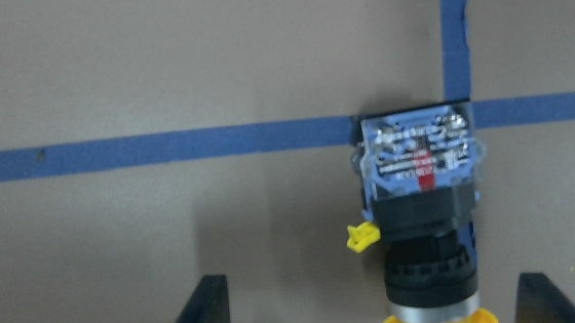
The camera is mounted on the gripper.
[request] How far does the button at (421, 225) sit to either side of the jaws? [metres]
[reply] right 0.014 metres
